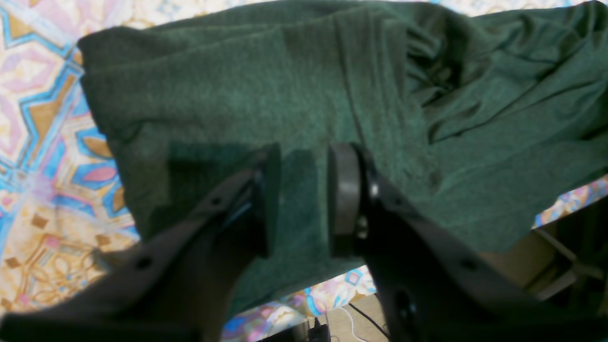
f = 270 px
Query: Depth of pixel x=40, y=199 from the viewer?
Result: 160mm
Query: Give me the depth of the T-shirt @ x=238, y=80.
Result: 153mm
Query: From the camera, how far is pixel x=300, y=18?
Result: 164mm
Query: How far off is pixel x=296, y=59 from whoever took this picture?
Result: 160mm
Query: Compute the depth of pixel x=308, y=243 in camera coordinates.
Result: 178mm
